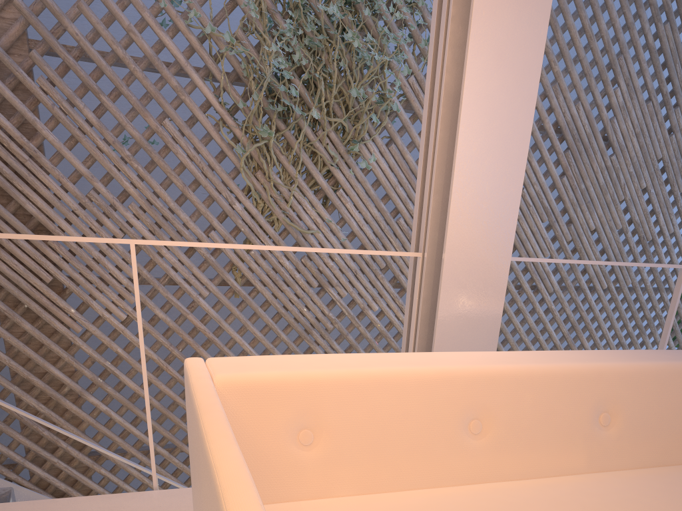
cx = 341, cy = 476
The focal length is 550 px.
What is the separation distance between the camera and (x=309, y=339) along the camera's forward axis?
2.66 meters

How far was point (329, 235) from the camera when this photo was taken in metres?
2.51

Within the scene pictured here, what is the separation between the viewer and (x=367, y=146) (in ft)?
7.97

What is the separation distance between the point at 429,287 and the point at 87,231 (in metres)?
1.61

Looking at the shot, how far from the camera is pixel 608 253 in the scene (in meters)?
3.21

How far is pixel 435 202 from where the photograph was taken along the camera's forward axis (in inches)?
42.8

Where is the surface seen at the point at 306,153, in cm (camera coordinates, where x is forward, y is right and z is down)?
(234, -15, -138)

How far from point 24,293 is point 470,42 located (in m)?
1.95

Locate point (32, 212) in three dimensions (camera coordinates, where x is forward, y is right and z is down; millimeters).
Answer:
(2031, -1144, -976)

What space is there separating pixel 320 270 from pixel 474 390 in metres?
2.02

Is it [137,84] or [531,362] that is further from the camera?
[137,84]

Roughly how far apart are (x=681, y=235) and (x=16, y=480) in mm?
3940

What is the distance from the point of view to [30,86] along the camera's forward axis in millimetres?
1895

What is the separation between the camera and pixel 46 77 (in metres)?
3.05

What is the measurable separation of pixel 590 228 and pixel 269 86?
75.0 inches

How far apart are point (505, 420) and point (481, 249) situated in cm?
47

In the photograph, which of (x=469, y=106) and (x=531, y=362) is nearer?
(x=531, y=362)

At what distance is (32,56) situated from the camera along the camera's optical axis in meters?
1.87

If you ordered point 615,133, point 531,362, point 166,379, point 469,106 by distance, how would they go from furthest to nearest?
point 166,379
point 615,133
point 469,106
point 531,362

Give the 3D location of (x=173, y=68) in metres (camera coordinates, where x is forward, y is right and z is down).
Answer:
(2.08, -0.64, -1.55)

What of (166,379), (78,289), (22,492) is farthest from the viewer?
(166,379)

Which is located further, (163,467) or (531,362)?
(163,467)

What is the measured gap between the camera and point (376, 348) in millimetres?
2825
